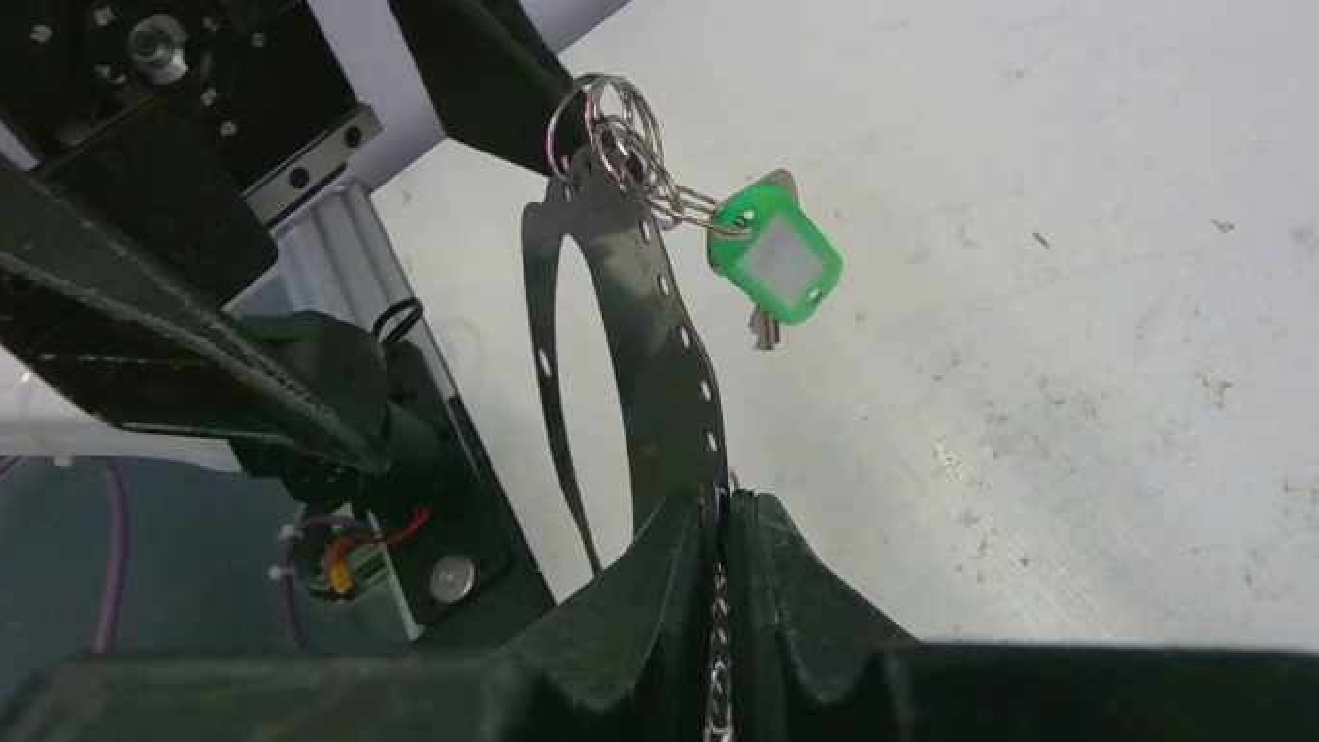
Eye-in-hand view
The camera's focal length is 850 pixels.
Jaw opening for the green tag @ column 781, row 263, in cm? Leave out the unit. 1.9
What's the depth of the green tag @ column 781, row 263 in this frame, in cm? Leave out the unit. 16.6
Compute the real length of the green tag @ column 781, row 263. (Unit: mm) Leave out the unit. 28
